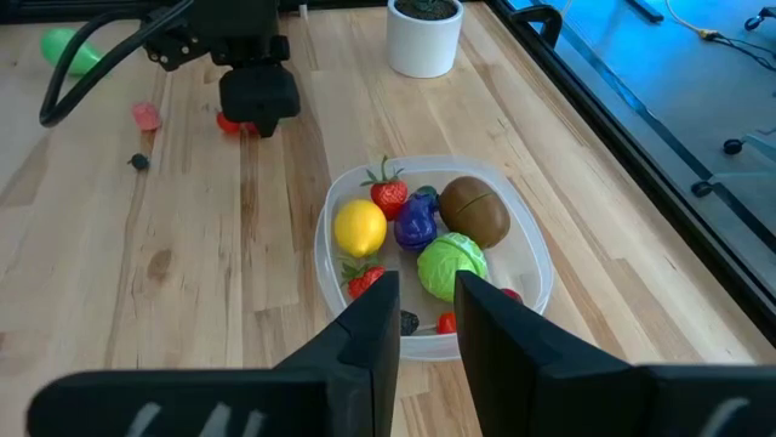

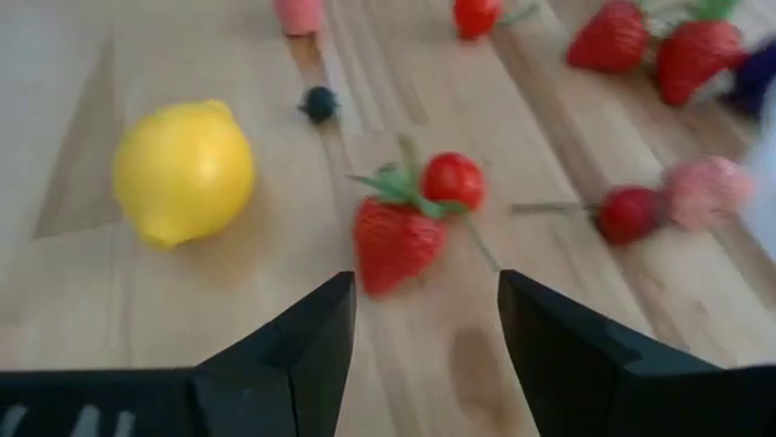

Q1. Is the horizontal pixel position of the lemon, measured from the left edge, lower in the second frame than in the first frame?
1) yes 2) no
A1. 1) yes

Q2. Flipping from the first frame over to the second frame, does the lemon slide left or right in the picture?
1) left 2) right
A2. 1) left

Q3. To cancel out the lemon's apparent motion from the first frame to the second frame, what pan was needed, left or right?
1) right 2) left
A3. 2) left

